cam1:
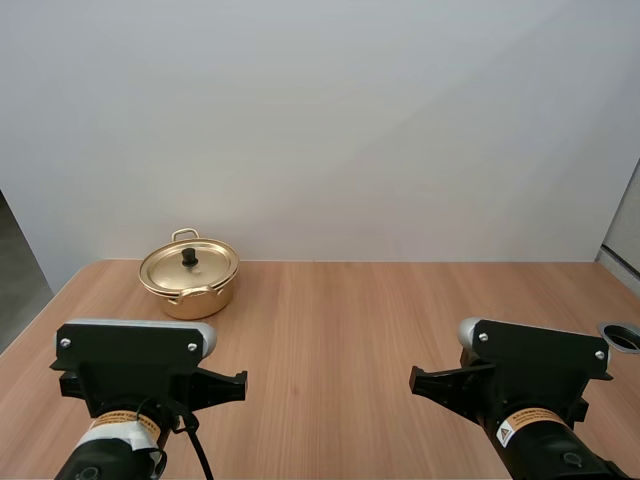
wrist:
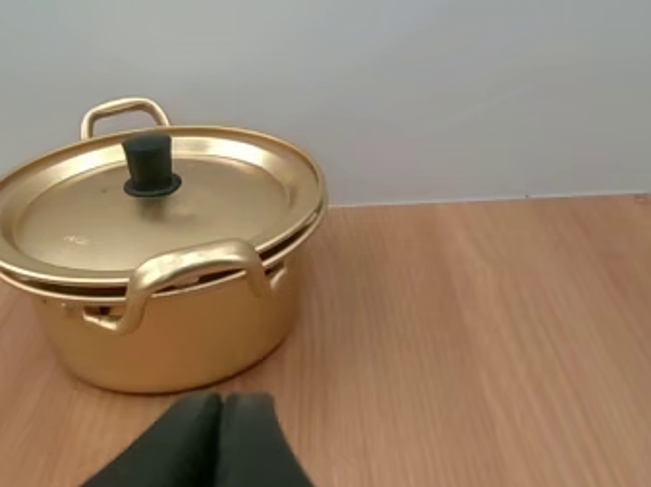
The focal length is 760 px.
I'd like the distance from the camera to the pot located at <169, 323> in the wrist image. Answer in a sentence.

The camera sees the pot located at <169, 323> in the wrist image at a depth of 31.8 centimetres.

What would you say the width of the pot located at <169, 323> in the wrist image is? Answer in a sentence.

The true width of the pot located at <169, 323> in the wrist image is 15.9 centimetres.

